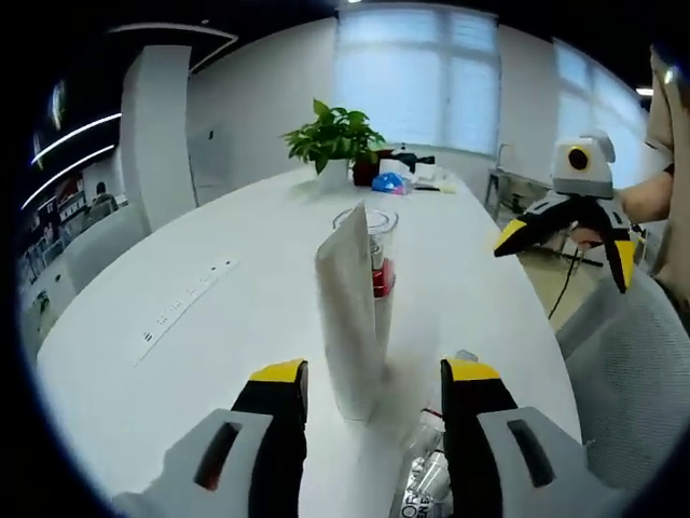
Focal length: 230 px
**What's the depth of pixel (311, 174) in this frame?**
47.7 inches

**Tell me the distance between the camera and pixel (366, 182).**
36.6 inches

**Distance between pixel (513, 126) and pixel (311, 174) please**
74.2 inches

**Compute the depth of pixel (197, 283) in camera coordinates.**
13.3 inches

